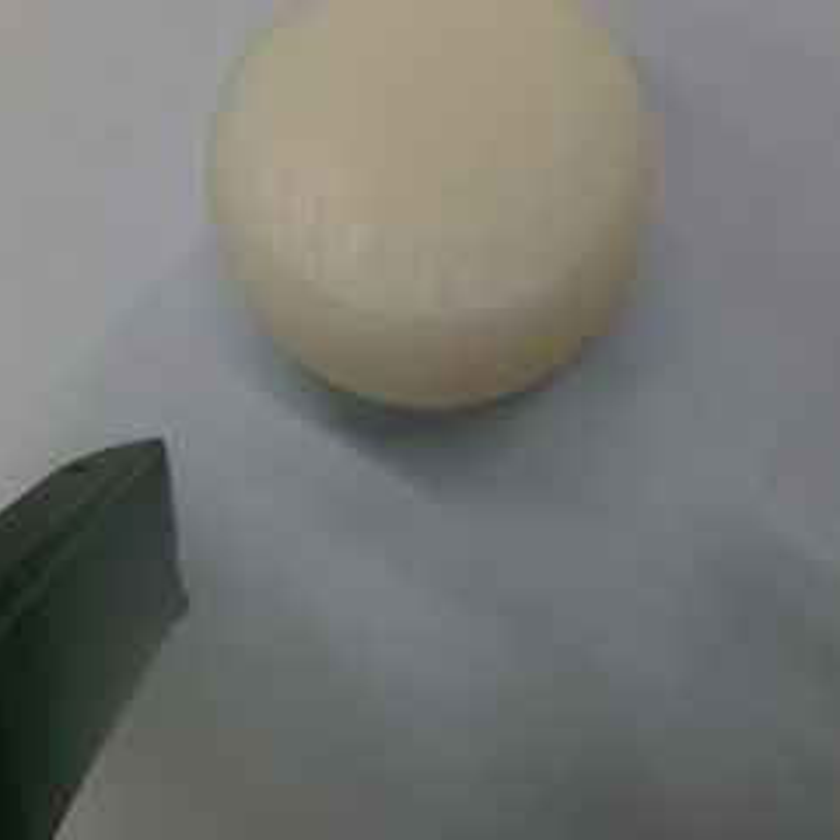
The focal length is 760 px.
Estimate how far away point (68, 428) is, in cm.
13.8
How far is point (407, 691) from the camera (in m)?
0.125
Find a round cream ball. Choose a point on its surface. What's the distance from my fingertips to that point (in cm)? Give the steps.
Where the fingertips would meet: pixel (513, 463), depth ~ 11.2 cm
Round cream ball: pixel (432, 194), depth ~ 10.2 cm
Forward = object depth - fingertip depth = 10.2 - 11.2 = -1.0 cm
Right of the fingertips ~ -1.2 cm
Down from the fingertips ~ -3.7 cm
Distance = sqrt(forward**2 + right**2 + down**2) = sqrt((-1.0)**2 + (-1.2)**2 + (-3.7)**2) = 4.0 cm
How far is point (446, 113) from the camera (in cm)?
10.4
